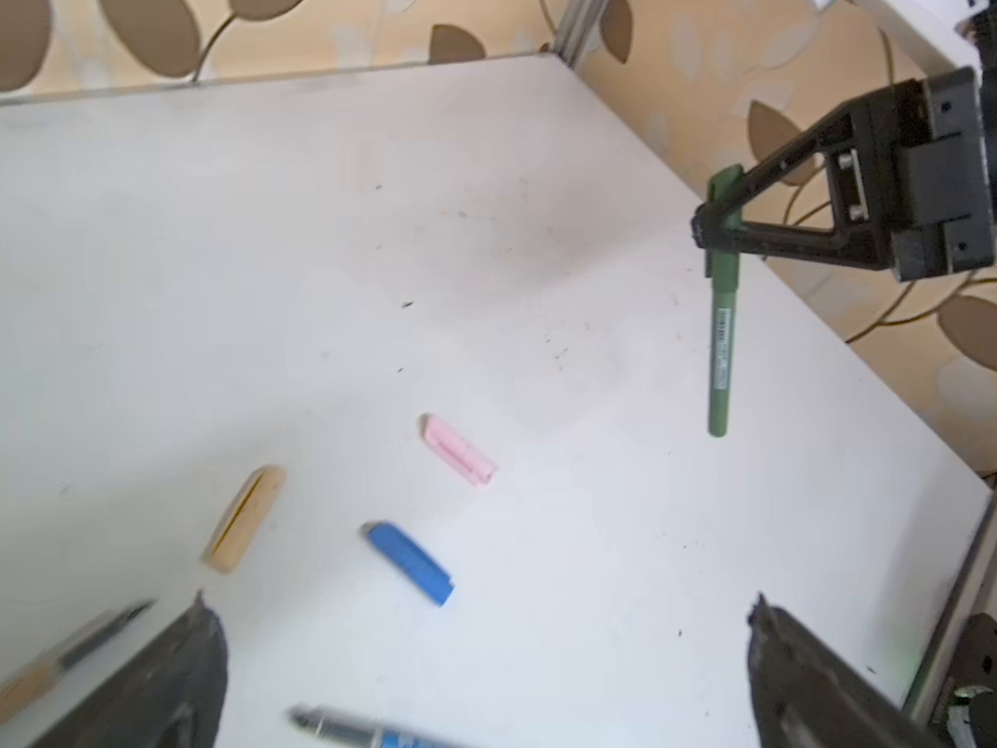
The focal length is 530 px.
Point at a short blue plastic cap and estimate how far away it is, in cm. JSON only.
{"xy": [408, 561], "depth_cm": 30.9}
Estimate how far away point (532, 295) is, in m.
0.47
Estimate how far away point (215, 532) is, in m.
0.29
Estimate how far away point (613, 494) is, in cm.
38.8
